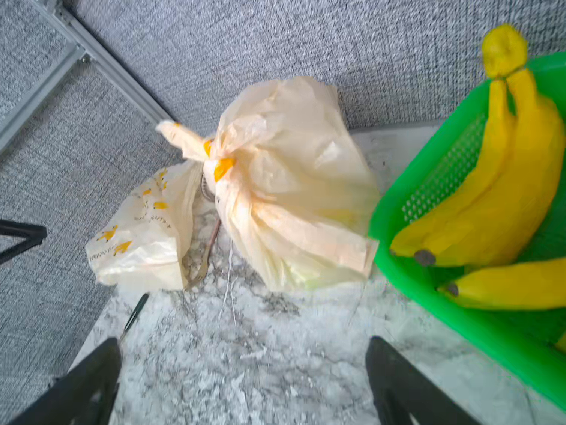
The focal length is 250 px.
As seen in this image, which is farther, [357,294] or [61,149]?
[61,149]

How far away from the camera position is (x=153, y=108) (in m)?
0.742

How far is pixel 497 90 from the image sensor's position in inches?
11.26

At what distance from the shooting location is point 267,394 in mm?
342

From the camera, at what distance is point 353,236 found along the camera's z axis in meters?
0.208

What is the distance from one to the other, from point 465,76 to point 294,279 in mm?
357

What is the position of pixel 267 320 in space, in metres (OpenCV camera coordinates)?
(-0.028, 0.157, 0.397)

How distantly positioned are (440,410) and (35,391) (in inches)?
37.31

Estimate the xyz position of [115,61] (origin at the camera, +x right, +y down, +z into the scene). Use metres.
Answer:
(-0.465, -0.390, 0.628)

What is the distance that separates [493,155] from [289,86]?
220 mm

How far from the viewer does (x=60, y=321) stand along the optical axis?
607mm

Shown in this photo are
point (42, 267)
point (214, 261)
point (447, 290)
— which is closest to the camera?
point (447, 290)

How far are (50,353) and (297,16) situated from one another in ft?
3.075

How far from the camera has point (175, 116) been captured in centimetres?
78.8

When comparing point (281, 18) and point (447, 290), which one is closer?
point (447, 290)

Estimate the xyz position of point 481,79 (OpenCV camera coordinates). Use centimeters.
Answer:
(26.1, -16.7, 38.4)

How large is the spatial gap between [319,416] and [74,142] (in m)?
0.783

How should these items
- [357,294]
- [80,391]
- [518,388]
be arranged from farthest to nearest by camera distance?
[357,294], [518,388], [80,391]

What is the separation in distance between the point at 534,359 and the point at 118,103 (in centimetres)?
90.7

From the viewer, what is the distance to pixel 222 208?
26.6cm

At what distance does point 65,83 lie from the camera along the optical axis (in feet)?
1.879

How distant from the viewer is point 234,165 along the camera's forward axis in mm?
264

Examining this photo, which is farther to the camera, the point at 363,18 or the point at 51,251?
the point at 51,251
